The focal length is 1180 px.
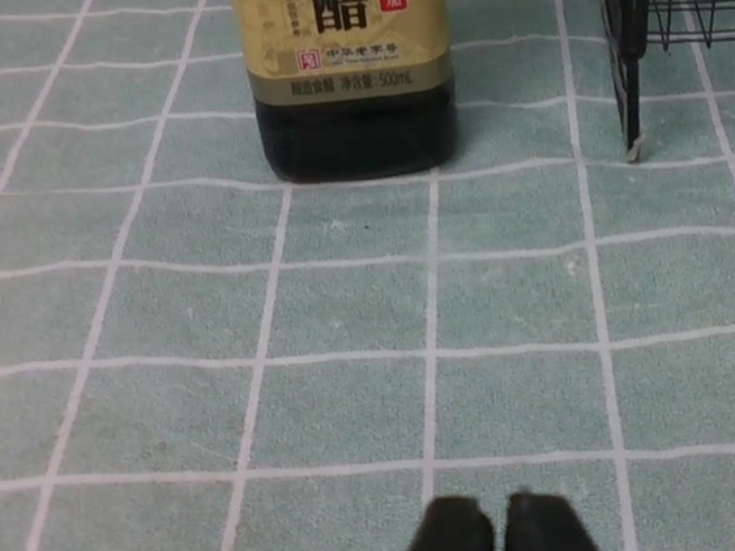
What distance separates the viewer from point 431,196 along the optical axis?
389 mm

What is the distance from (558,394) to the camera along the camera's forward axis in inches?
12.55

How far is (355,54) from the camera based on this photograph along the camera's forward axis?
369 millimetres

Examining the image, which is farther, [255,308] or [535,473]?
[255,308]

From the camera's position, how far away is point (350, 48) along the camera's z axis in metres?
0.367

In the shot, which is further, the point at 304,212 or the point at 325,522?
the point at 304,212

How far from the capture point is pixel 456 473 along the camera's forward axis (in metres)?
0.303

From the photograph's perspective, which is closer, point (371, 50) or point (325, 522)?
point (325, 522)

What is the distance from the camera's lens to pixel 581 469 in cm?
29.9

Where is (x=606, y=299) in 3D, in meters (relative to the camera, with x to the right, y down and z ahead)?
(0.071, 0.007, 0.344)

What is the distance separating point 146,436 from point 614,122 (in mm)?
195

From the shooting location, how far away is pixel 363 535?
0.958 feet

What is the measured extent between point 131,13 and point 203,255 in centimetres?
16.4

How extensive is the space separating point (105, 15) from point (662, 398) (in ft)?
0.988

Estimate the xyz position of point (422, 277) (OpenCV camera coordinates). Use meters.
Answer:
(0.017, 0.001, 0.360)

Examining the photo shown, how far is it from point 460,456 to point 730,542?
0.072m

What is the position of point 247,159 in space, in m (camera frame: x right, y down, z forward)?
(-0.042, -0.040, 0.417)

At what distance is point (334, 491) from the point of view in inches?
11.95

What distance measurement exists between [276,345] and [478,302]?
6.1cm

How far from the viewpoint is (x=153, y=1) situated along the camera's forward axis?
0.506 metres

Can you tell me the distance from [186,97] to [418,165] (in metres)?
0.103
